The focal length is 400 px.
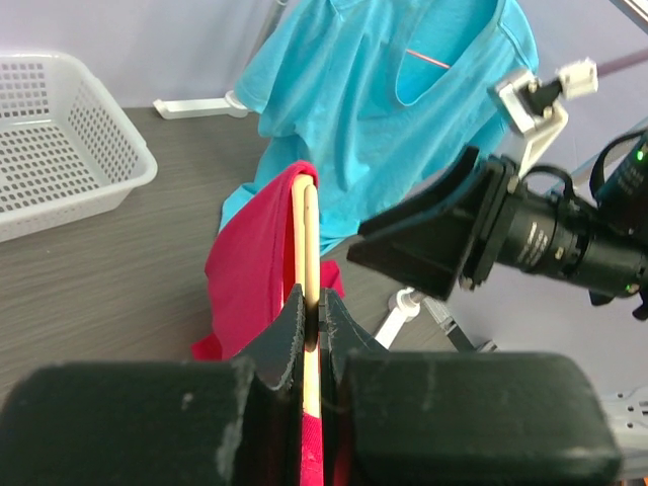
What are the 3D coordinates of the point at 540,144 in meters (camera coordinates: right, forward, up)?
(0.144, 0.263, 0.067)

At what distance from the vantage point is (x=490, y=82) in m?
0.613

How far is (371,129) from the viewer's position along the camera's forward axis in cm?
65.7

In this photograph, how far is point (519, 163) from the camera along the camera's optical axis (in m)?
0.263

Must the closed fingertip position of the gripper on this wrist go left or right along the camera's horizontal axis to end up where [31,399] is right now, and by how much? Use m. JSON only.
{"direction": "left", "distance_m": 0.020}

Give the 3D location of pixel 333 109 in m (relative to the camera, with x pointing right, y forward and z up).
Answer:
(0.013, 0.587, 0.200)

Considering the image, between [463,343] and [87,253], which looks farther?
[463,343]

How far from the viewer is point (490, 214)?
0.832ft

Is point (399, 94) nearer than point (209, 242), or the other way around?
point (399, 94)

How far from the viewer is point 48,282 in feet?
1.651

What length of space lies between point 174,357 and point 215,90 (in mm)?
569

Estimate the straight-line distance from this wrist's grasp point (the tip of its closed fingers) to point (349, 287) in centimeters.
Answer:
60.8

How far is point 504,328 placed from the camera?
0.833 meters

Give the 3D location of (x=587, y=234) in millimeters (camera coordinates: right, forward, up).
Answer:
(178, 266, 7)

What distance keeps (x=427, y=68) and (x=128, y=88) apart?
1.718ft

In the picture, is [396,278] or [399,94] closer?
[396,278]

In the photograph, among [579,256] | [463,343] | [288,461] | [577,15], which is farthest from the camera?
[463,343]

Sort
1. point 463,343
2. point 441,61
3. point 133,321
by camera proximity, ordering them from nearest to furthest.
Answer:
point 133,321
point 441,61
point 463,343

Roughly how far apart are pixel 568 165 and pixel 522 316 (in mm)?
308

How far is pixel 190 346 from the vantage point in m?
0.545

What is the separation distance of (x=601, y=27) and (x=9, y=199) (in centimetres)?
89.4

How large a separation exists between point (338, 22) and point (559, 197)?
1.152 feet

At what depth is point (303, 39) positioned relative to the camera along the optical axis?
0.509 m

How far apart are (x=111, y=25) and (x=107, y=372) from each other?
73.4 cm

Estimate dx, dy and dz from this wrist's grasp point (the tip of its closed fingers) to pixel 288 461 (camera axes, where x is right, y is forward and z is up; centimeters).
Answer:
(-0.2, -8.8, -1.5)

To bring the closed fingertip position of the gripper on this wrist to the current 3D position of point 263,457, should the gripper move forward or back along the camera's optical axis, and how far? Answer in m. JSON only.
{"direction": "back", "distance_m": 0.108}

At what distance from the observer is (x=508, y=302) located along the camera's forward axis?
81.2cm
